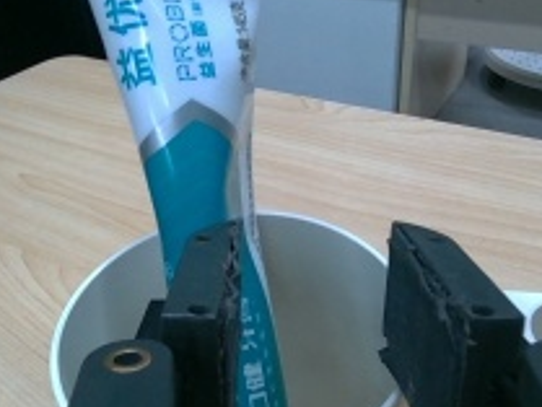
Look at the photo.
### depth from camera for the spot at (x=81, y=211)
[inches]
13.1

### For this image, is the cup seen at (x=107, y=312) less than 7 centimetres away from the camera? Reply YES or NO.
NO

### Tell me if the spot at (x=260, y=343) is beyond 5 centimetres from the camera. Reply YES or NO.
YES

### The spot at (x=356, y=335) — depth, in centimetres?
14.6

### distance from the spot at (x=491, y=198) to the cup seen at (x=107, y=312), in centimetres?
24.6

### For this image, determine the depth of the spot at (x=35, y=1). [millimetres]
1396

